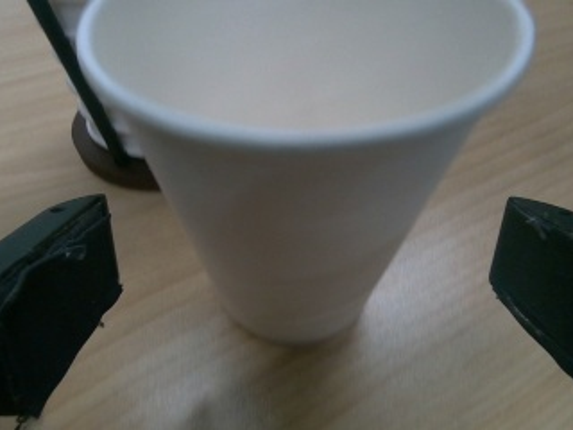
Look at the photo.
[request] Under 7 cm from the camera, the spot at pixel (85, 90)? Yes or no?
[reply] no
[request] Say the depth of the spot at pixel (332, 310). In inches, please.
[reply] 4.8 in
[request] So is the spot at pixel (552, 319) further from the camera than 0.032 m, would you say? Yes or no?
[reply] yes
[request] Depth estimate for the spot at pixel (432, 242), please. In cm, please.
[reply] 17.6 cm
